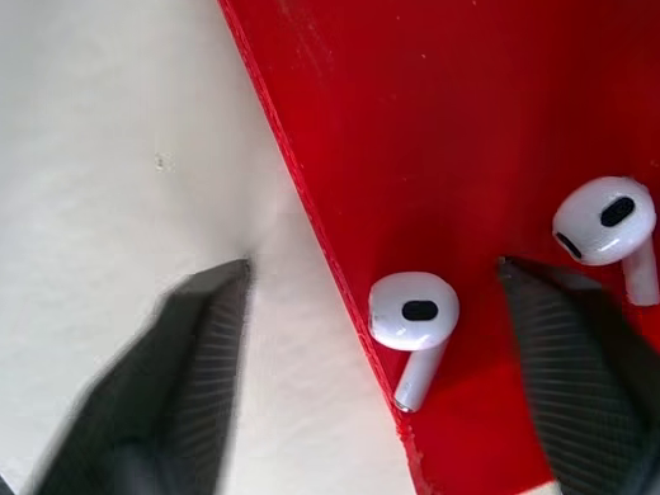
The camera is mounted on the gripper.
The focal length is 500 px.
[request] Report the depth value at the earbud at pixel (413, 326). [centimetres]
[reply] About 9.2 cm.
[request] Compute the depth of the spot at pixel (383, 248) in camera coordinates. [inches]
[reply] About 4.0 in.
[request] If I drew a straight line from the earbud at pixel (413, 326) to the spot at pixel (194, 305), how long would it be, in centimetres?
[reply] About 3.9 cm.
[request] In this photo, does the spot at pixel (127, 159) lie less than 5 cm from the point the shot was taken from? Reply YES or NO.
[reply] NO.
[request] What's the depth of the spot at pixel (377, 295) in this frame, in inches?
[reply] About 3.8 in.
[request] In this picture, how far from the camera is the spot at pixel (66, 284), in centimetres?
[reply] About 10.5 cm.
